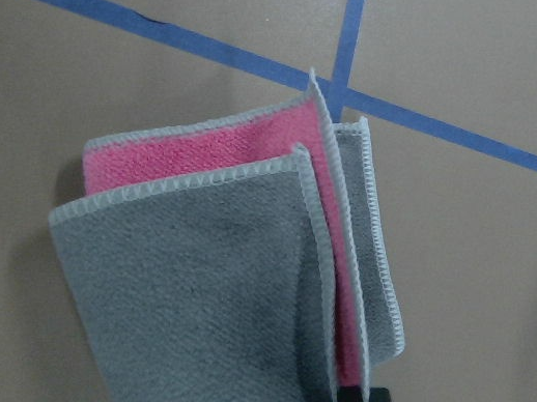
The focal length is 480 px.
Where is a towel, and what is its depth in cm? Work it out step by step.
Location: (199, 275)
Edge pixels: (84, 326), (333, 268)
Size in the image = √((333 - 84)² + (326 - 268)²) = 256 px
Actual size ≈ 9.9 cm
Distance = focal length · actual size / size in the image = 480 · 9.9 / 256 = 18.6 cm
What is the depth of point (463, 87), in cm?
29.3
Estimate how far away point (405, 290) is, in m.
0.26
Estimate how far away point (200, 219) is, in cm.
18.8
